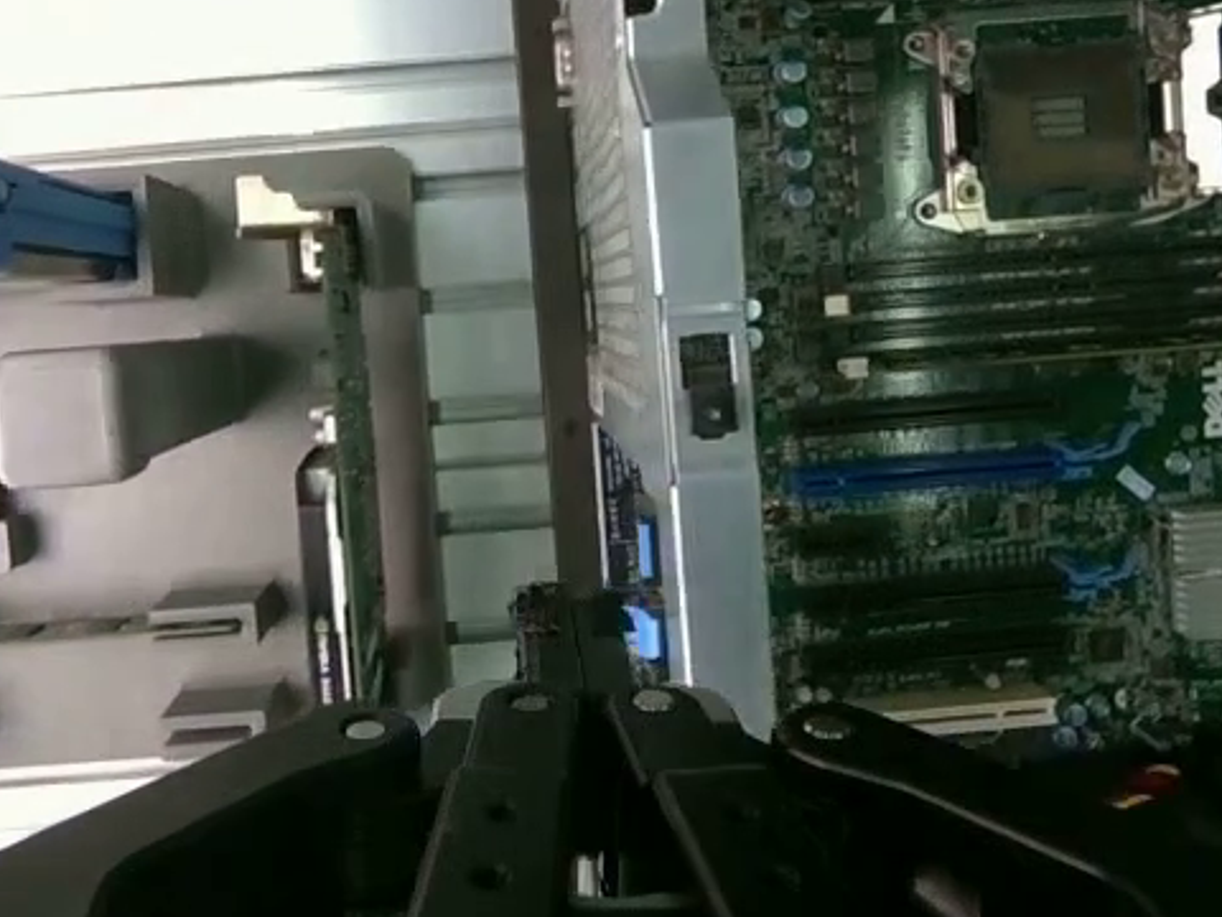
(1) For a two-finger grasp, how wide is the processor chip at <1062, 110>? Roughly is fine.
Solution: 6 cm
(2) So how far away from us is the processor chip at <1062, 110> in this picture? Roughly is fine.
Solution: 33 cm
